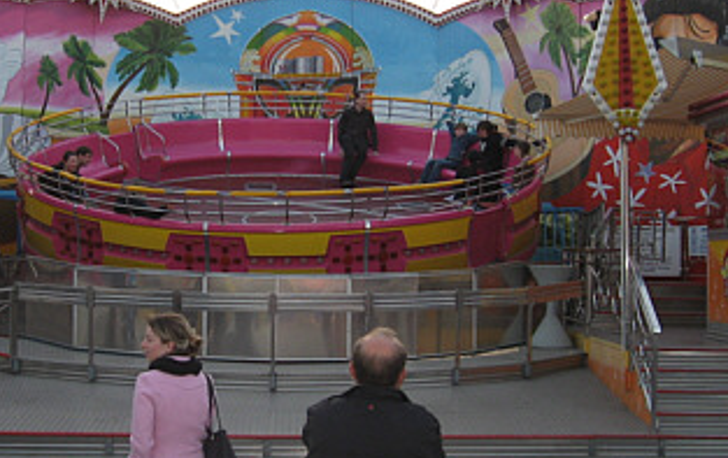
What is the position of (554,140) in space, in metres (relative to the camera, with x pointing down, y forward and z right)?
(-1.80, 26.58, 3.86)

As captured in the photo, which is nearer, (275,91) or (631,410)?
(631,410)

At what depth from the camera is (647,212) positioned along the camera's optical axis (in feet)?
82.1

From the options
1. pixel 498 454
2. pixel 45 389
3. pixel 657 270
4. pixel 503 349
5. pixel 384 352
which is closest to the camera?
pixel 384 352

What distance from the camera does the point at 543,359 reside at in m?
15.2

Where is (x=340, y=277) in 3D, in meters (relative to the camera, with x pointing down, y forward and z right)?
(0.59, 15.86, -0.29)

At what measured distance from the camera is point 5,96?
2556cm

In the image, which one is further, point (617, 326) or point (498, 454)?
point (617, 326)

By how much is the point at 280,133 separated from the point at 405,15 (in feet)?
13.9

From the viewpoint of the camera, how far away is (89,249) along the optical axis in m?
17.9

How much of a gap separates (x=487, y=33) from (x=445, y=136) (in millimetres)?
3246

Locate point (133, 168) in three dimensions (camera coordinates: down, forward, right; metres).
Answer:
(-1.09, 23.29, -4.17)

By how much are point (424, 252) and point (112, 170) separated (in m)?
7.25

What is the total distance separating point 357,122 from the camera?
21.1m

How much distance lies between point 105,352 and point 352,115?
7148 millimetres

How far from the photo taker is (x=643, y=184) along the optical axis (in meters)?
25.8

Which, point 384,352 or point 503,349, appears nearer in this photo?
point 384,352

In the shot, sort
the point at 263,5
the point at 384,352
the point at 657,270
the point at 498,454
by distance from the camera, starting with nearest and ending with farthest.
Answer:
the point at 384,352 → the point at 498,454 → the point at 657,270 → the point at 263,5

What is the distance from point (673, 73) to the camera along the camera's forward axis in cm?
1660

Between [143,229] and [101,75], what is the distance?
31.0ft

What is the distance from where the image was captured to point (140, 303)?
14.1m

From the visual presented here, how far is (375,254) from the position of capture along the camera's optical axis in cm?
1727

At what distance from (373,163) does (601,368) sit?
9560 millimetres
